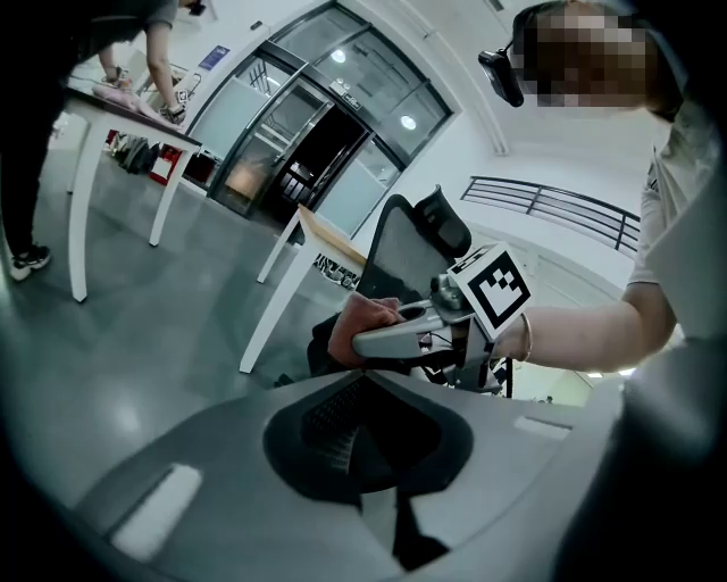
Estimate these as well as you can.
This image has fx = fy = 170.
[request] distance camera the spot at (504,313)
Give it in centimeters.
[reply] 12.5
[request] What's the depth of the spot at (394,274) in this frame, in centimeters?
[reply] 59.7
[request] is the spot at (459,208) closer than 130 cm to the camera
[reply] No
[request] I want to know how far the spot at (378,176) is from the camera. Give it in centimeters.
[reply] 291.9
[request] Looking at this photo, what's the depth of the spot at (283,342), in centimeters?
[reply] 100.4
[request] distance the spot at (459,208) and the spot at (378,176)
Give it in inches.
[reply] 68.9
